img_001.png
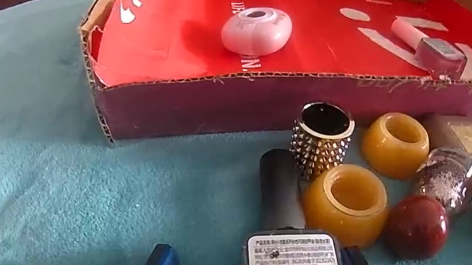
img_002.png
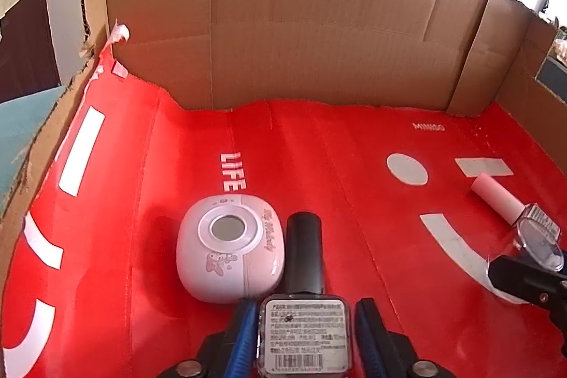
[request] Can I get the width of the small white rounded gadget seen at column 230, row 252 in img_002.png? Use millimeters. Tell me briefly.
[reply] roughly 44 millimeters
